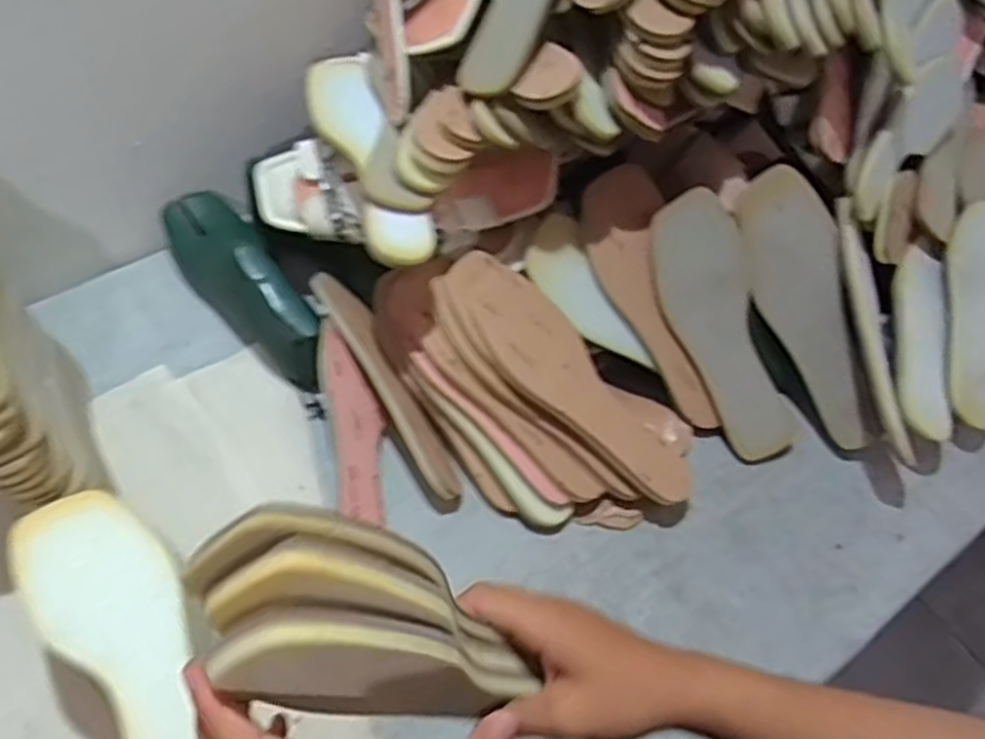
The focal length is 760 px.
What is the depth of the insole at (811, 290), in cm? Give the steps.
Opposite edges: (786, 164), (842, 449)
Actual span ≈ 26.4 cm
Apparent span = √((842 − 786)² + (449 − 164)²) = 290 px
Depth = focal length × actual span / apparent span = 760 × 26.4 / 290 = 69.2 cm
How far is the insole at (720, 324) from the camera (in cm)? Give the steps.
Opposite edges: (677, 197), (757, 460)
Actual span ≈ 24.4 cm
Apparent span = √((757 − 677)² + (460 − 197)²) = 275 px
Depth = focal length × actual span / apparent span = 760 × 24.4 / 275 = 67.4 cm
